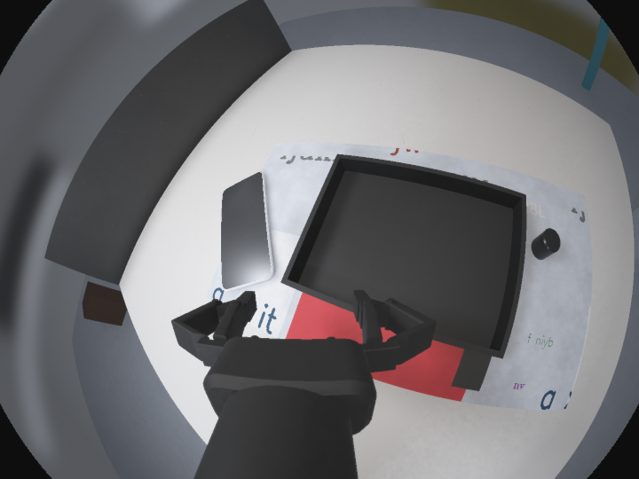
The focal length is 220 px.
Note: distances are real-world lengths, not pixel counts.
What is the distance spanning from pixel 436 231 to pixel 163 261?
409mm

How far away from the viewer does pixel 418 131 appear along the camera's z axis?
24.2cm

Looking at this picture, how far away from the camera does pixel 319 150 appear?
11.10 inches

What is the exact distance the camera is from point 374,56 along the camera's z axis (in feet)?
1.12

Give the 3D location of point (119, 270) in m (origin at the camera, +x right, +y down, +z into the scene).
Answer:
(-0.483, 0.074, 0.383)

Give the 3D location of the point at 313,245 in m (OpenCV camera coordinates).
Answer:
(-0.006, 0.006, 0.230)

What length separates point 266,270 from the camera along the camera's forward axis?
233mm

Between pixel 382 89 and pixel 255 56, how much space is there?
38.7 centimetres

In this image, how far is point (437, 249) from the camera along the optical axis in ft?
0.61

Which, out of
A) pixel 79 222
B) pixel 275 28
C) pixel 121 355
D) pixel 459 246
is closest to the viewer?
pixel 459 246

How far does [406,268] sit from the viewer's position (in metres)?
0.19

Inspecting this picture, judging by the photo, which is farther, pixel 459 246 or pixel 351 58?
pixel 351 58

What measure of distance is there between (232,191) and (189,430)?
169.0 centimetres

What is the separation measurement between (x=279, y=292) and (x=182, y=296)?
6.70 inches

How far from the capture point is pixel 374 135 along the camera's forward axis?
10.30 inches

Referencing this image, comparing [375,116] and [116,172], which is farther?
[116,172]

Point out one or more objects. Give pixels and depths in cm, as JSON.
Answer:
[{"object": "cylinder", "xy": [546, 244], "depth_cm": 12.4}, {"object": "phone", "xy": [246, 235], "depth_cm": 26.1}, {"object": "tray", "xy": [417, 247], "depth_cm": 19.3}]

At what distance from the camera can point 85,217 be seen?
27.8 cm
